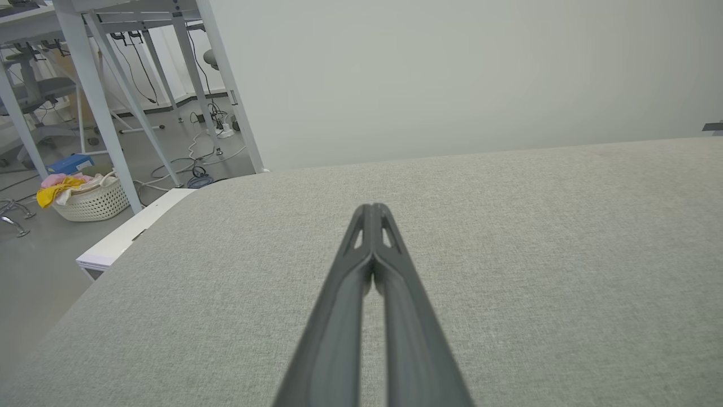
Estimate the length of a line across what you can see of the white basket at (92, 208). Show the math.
Physical size ≈ 12.8 cm
Opposite edges: (84, 191), (99, 220)
Size in pixels = sqrt((99 - 84)^2 + (220 - 191)^2) = 33 px
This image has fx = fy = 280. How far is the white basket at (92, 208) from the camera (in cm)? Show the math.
Depth = focal length * physical size / size in pixels = 280 * 12.8 / 33 = 108.6 cm
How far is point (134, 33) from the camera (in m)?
1.83
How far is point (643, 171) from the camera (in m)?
0.35
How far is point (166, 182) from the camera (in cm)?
133.6
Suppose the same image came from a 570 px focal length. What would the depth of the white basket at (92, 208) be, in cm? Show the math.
Depth = focal length * physical size / size in pixels = 570 * 12.8 / 33 = 221.1 cm
